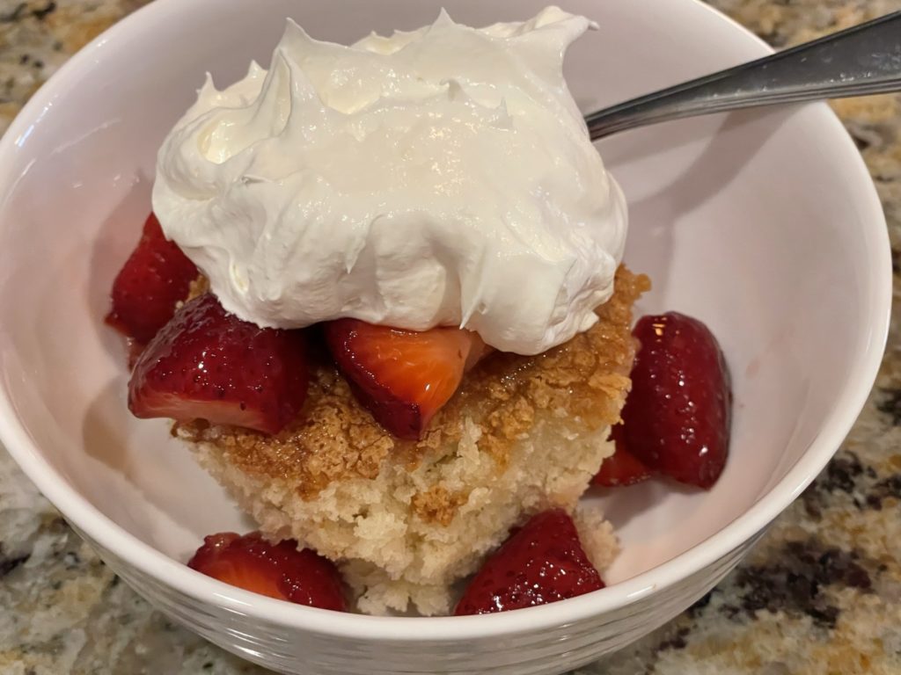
What would a ruler say the whipped cream seen at (402, 184) is, lengthwise?
2.9 inches.
How far back from the lens is the sliced strawberry seen at (220, 371)?
8.1 inches.
